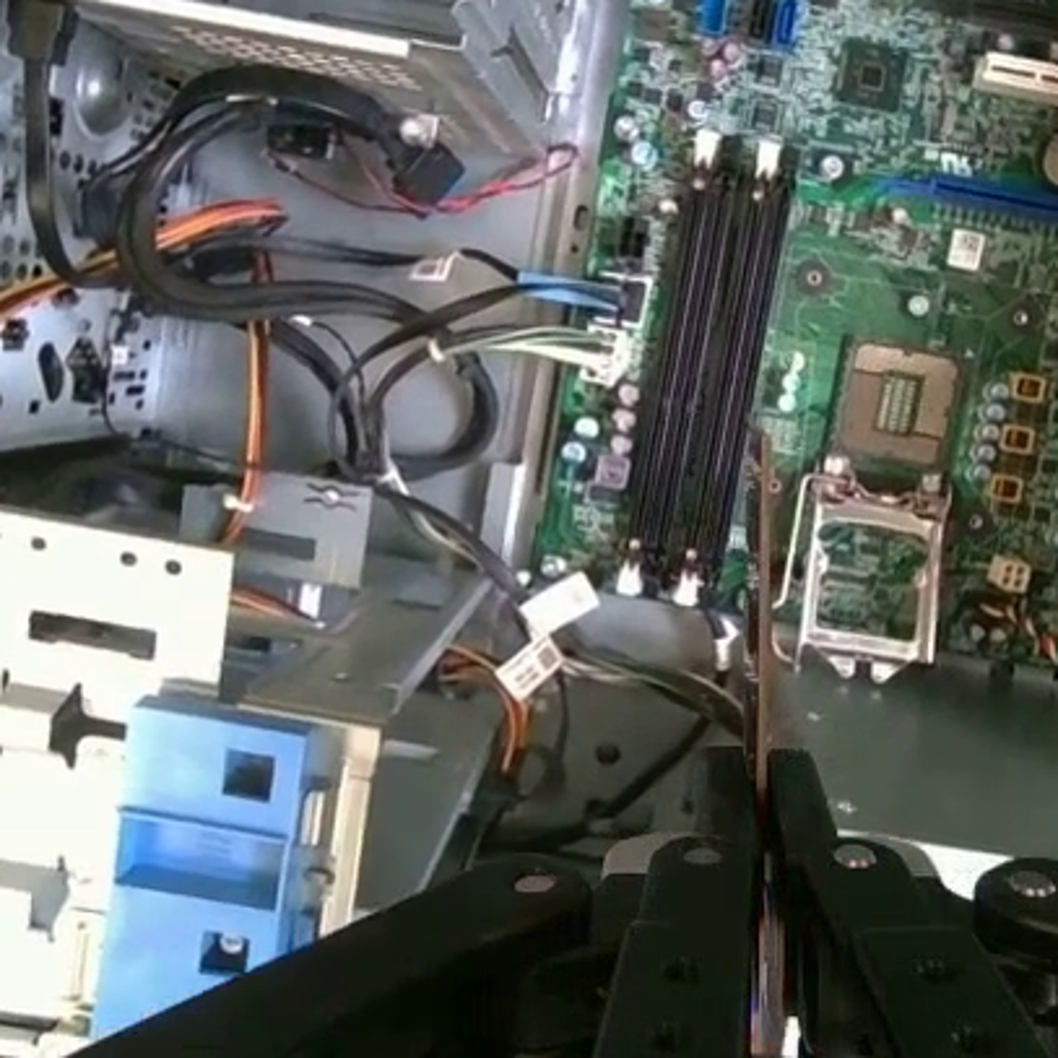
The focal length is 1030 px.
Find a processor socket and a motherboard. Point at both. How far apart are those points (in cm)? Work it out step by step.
Processor socket: at (877, 388), depth ≈ 36.5 cm
Motherboard: at (994, 300), depth ≈ 36.5 cm
Offset in the image plane ≈ 5.2 cm
Depth offset = 36.5 - 36.5 = 0.0 cm
Distance = sqrt(offset in the image plane^2 + depth offset^2) = sqrt(5.2^2 + 0.0^2) = 5.2 cm
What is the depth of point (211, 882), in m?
0.230
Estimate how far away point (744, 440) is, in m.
0.363
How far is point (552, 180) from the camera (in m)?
0.365
